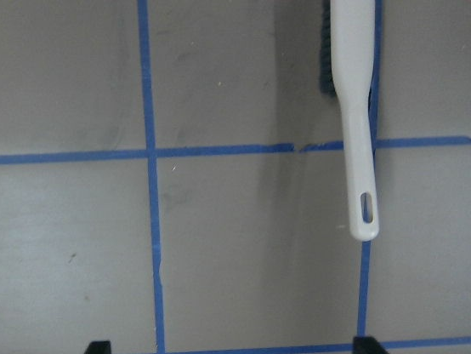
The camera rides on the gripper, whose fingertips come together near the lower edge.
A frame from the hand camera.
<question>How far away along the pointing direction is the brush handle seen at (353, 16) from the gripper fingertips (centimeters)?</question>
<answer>Approximately 21.0cm.</answer>
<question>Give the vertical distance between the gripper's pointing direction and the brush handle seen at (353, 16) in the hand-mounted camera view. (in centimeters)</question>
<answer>20.8cm up.</answer>
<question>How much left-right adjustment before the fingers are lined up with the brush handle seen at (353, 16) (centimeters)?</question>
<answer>12.4cm right.</answer>
